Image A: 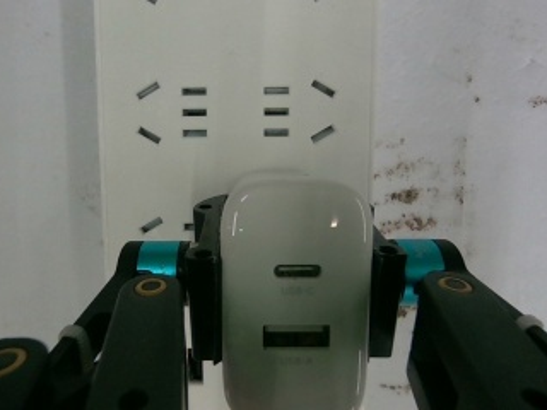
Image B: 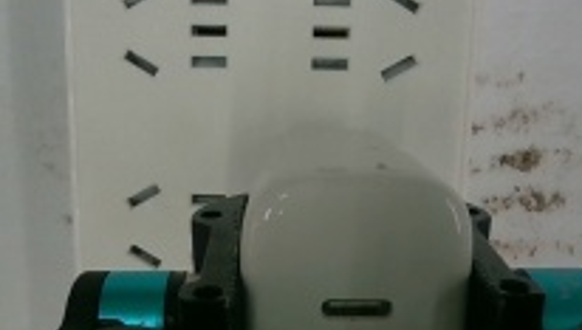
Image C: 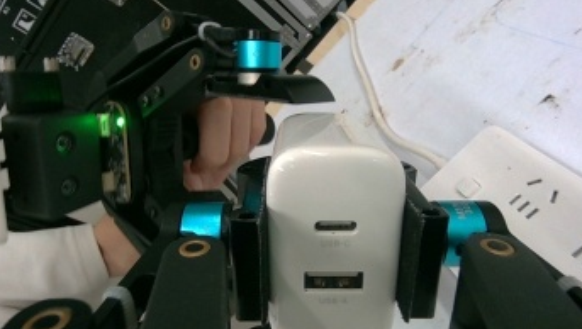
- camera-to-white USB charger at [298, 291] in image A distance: 8.0 cm
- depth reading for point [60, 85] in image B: 15.7 cm
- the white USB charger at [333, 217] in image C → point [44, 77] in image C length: 15.0 cm
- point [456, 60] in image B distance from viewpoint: 12.9 cm
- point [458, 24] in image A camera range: 14.3 cm
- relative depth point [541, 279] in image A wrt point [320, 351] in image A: 7.3 cm
